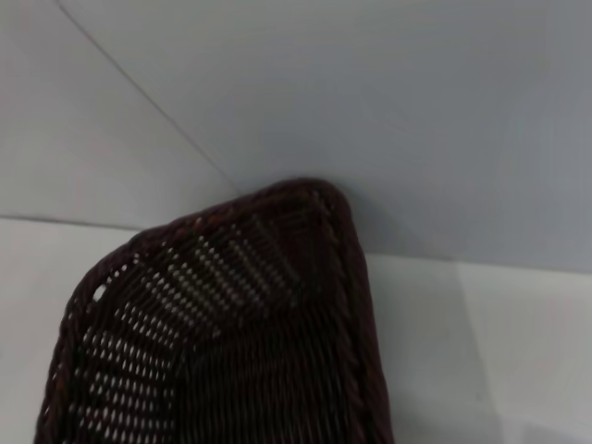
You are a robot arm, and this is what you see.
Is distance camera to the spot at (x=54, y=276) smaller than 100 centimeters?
Yes.
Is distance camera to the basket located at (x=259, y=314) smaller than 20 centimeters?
No.
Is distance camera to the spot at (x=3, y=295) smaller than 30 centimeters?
No.
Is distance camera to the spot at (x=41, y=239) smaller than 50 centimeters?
No.
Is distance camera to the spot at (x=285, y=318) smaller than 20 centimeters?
No.
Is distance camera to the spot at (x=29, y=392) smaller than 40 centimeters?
No.
